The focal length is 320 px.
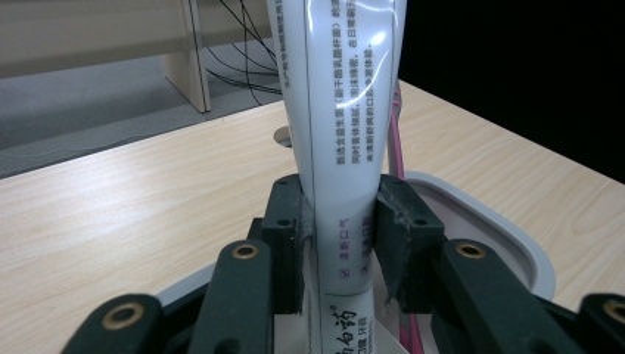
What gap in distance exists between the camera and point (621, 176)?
0.67 metres

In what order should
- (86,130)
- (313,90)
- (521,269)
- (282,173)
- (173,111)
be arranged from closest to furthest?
(313,90) → (521,269) → (282,173) → (86,130) → (173,111)

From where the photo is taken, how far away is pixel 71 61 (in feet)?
3.90

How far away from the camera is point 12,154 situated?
49.30 inches

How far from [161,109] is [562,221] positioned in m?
1.71

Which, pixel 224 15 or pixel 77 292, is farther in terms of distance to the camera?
pixel 224 15

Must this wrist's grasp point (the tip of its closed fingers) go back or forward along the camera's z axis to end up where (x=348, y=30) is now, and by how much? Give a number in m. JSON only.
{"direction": "back", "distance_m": 0.038}

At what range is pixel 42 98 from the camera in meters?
1.61

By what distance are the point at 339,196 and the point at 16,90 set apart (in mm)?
2223

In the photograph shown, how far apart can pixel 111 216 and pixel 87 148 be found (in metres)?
1.32

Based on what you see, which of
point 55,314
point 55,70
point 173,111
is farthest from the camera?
point 173,111

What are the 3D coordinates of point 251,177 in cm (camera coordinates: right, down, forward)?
(-6.1, 0.1, 31.7)

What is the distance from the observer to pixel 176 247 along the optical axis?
0.25 metres

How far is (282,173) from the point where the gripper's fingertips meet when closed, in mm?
217

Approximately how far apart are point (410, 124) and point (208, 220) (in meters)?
0.28

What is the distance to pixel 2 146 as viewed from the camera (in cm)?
128.2

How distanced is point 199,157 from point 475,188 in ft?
0.95

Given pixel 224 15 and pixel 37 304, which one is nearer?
pixel 37 304

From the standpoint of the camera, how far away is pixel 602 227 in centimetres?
29.9

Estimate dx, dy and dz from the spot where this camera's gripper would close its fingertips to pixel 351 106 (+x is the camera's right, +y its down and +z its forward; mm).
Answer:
(0, -25, -36)

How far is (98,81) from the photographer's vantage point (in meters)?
1.79

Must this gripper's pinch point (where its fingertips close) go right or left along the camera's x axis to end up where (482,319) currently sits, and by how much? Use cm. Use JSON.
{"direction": "right", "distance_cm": 1.7}

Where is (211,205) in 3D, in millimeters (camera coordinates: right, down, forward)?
(-89, 25, 283)

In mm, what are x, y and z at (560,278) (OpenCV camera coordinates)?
(197, 80, 252)

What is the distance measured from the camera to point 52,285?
0.21 m

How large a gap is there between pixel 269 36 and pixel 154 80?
77.1 cm

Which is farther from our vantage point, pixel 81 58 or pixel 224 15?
pixel 224 15
